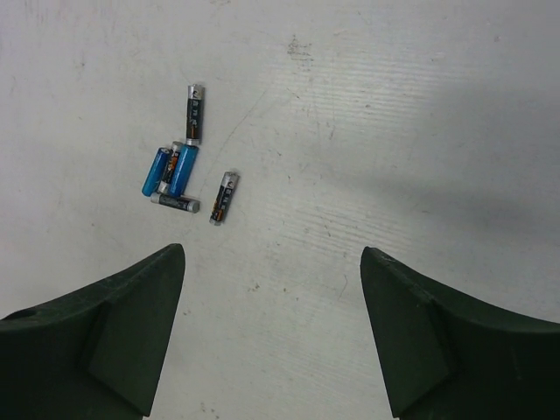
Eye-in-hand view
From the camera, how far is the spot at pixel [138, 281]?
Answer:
around 9.9 cm
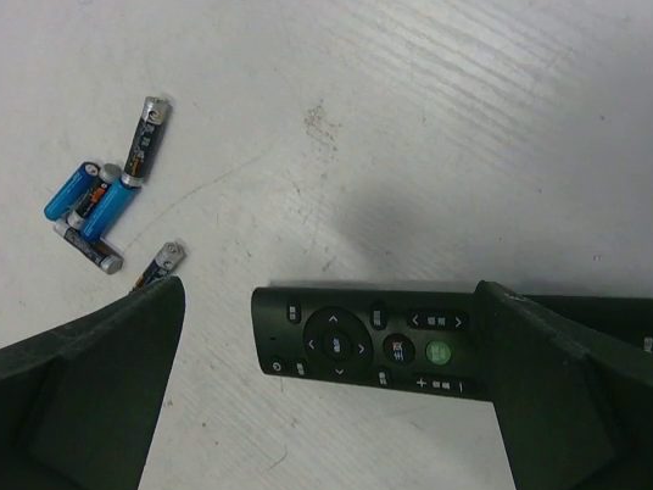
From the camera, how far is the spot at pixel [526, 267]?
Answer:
around 16.3 cm
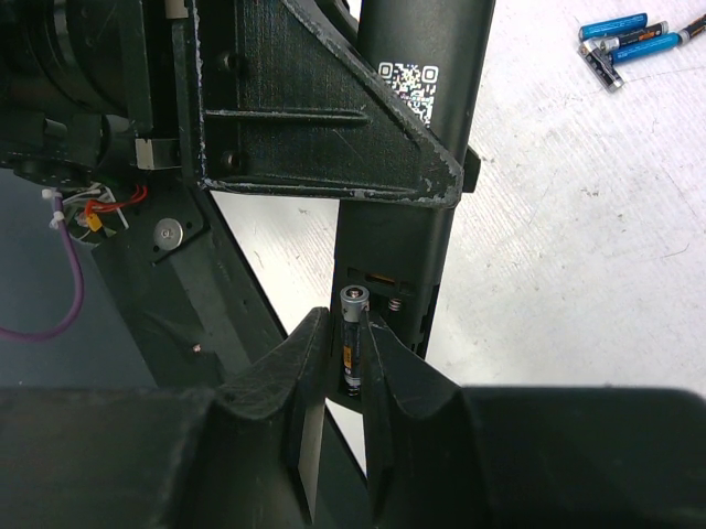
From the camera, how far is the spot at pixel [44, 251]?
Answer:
around 43.6 cm
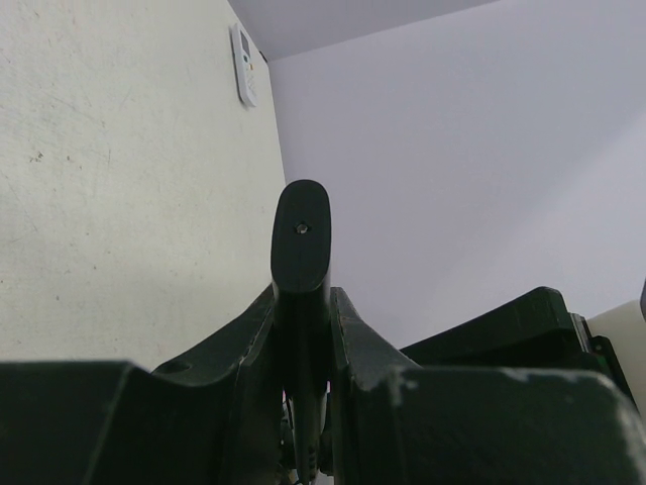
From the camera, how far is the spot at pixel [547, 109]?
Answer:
around 81.1 cm
